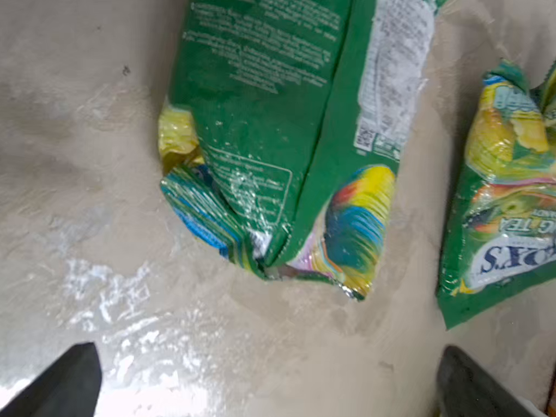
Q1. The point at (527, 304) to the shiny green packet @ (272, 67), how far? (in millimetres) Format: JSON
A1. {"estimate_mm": 347}

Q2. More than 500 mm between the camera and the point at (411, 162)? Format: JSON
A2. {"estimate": false}

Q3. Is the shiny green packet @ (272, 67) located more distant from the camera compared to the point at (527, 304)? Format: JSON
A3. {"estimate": false}

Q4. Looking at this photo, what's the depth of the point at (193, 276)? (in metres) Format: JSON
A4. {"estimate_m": 0.16}

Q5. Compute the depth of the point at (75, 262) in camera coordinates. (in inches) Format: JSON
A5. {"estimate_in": 5}

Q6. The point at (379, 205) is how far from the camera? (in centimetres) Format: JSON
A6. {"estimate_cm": 18}

